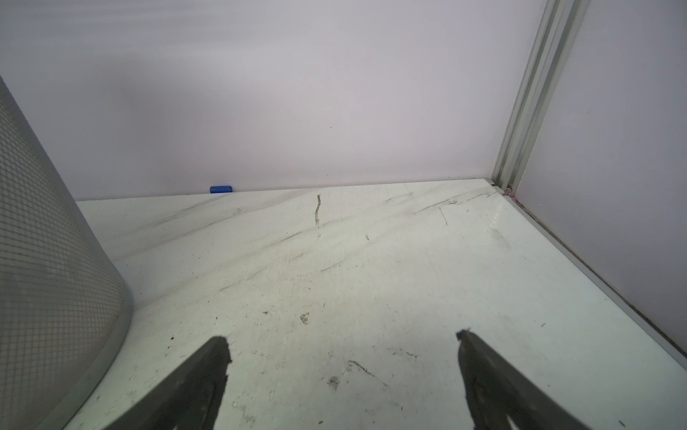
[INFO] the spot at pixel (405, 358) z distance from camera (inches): 7.4
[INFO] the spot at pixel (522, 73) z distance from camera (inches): 14.0
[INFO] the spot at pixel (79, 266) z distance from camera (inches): 6.8
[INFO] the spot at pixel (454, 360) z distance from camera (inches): 7.3
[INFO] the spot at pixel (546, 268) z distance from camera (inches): 9.9
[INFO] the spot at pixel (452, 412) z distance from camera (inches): 6.3
